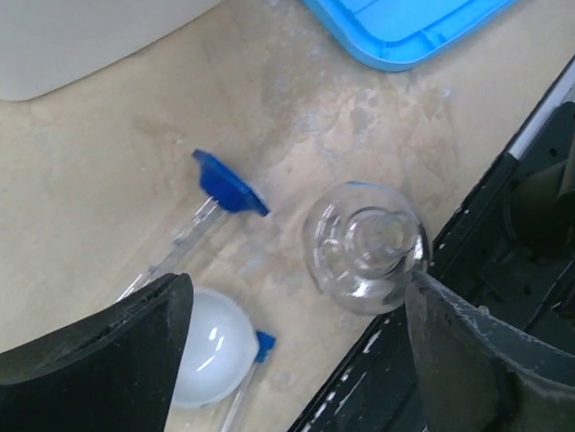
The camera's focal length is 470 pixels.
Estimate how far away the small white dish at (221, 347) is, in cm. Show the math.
True size ≈ 5.9 cm
Edges: (208, 404), (230, 298)
Size in the image = √((230 − 208)² + (404 − 298)²) = 108 px
Distance from the camera = focal length × true size ÷ size in the image = 470 × 5.9 ÷ 108 = 25.7 cm
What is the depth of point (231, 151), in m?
0.312
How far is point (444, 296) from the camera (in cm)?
11.7
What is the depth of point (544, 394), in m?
0.061
